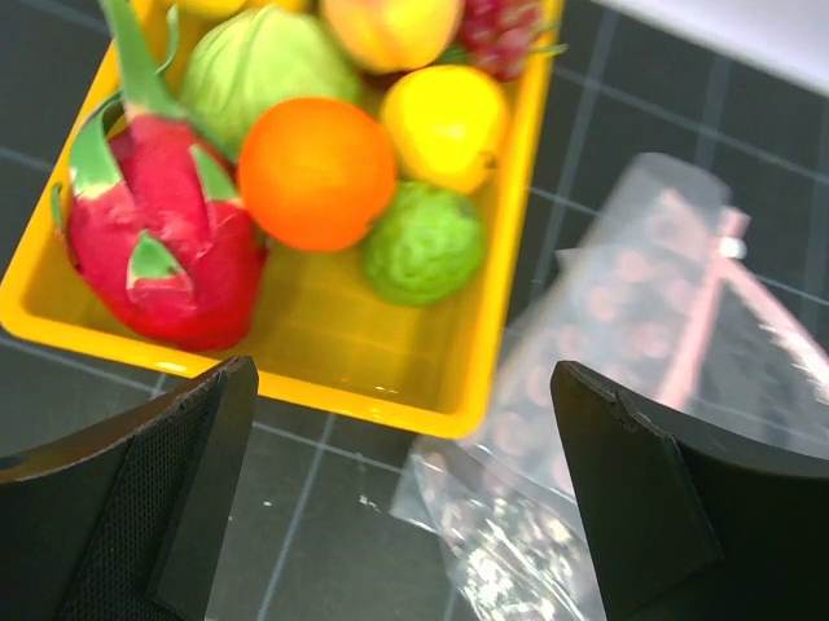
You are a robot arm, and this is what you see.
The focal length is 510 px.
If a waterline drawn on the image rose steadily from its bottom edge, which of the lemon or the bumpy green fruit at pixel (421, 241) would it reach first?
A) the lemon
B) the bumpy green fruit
B) the bumpy green fruit
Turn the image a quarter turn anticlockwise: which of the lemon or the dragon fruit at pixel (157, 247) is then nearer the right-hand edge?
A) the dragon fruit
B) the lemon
A) the dragon fruit
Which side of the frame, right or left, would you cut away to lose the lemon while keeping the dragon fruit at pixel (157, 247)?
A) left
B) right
B) right
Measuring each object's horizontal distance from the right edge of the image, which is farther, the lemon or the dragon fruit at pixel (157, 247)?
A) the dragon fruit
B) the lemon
A) the dragon fruit
